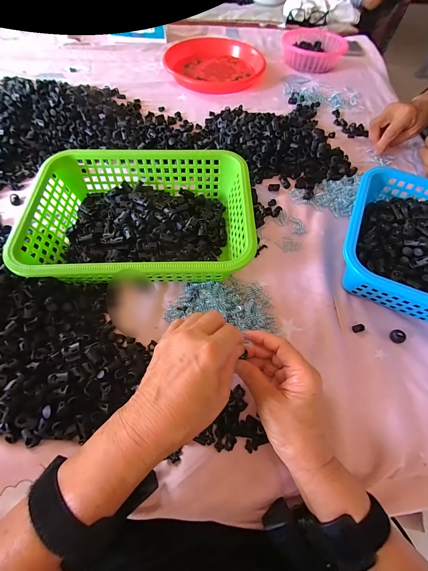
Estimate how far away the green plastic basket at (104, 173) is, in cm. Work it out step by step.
Opposite edges: (3, 247), (257, 247)
True span: about 37.4 cm
Span in the image = 257 - 3 = 254 px
Focal length: about 260 px
Distance = focal length * true span / span in the image = 260 * 37.4 / 254 = 38.3 cm
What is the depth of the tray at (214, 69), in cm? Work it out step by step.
Opposite edges: (162, 64), (266, 64)
True span: about 27.1 cm
Span in the image = 266 - 162 = 104 px
Distance = focal length * true span / span in the image = 260 * 27.1 / 104 = 67.8 cm
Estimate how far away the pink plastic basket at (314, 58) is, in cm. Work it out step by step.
Opposite edges: (282, 48), (348, 48)
True span: about 18.4 cm
Span in the image = 348 - 282 = 66 px
Distance = focal length * true span / span in the image = 260 * 18.4 / 66 = 72.5 cm
